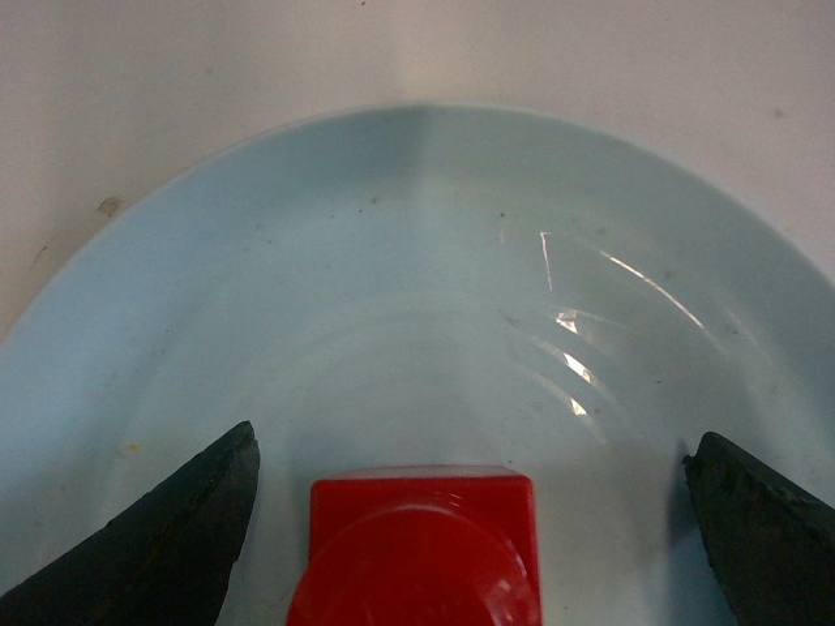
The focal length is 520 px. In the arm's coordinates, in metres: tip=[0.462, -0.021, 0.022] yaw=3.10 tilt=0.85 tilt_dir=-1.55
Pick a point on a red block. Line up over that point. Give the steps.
Red block: pixel (415, 544)
Where the gripper would land: (473, 444)
Error right in the picture ≈ -0.008 m
Error up in the picture ≈ -0.016 m
Picture right, in the arm's axes = (cos(yaw), sin(yaw)) = (cos(3.10), sin(3.10)) = (-0.999, 0.042)
Picture up, in the arm's axes = (-sin(yaw), cos(yaw)) = (-0.042, -0.999)
Move = error right × picture right + error up × picture up = -0.008 × (-0.999, 0.042) + (-0.016) × (-0.042, -0.999) = (0.009, 0.016) m
New position = tip + move = (0.462, -0.021) + (0.009, 0.016) = (0.471, -0.005) m
Distance to move = √(0.009² + 0.016²) = 0.018 m
Already lined up (within 0.02 m)? 0.018 < 0.02, so yes
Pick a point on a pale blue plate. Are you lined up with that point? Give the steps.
Pale blue plate: pixel (405, 286)
Where the gripper would land: (473, 444)
Error right in the picture ≈ -0.014 m
Error up in the picture ≈ 0.035 m
Picture right, in the arm's axes = (cos(yaw), sin(yaw)) = (cos(3.10), sin(3.10)) = (-0.999, 0.042)
Picture up, in the arm's axes = (-sin(yaw), cos(yaw)) = (-0.042, -0.999)
Move = error right × picture right + error up × picture up = -0.014 × (-0.999, 0.042) + 0.035 × (-0.042, -0.999) = (0.013, -0.036) m
New position = tip + move = (0.462, -0.021) + (0.013, -0.036) = (0.475, -0.057) m
Distance to move = √(0.013² + (-0.036)²) = 0.038 m
Lined up (within 0.02 m)? 0.038 ≥ 0.02, so no
